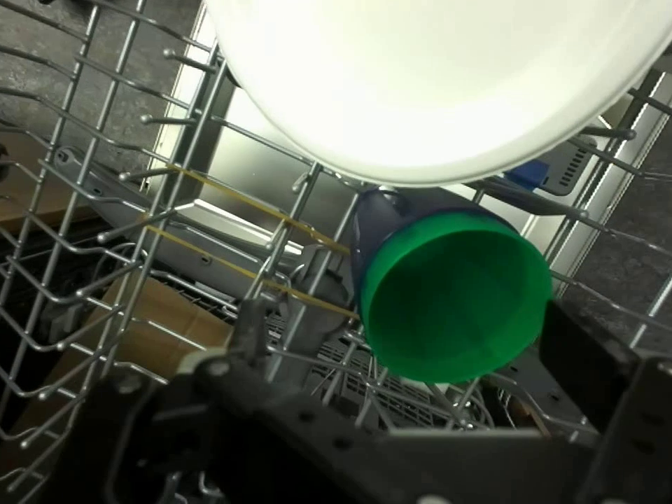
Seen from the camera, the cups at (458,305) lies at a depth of 24 centimeters.
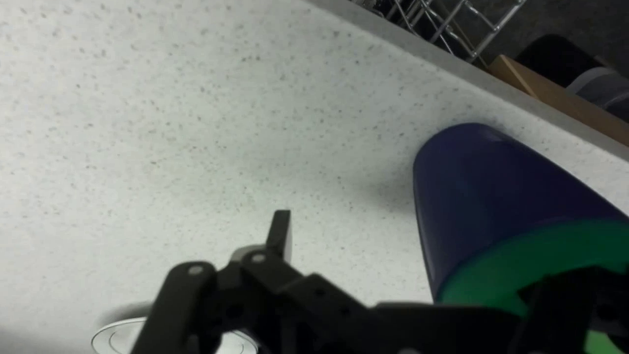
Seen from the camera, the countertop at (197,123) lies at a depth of 18 centimeters.
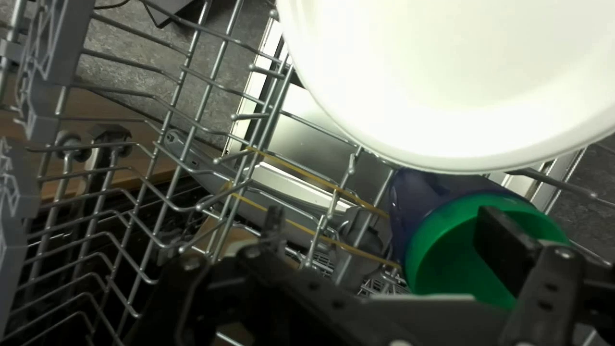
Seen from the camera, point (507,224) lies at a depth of 14 centimeters.
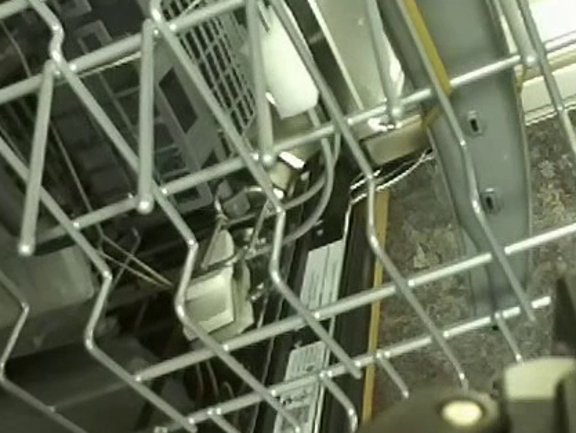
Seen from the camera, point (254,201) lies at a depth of 75 centimeters.
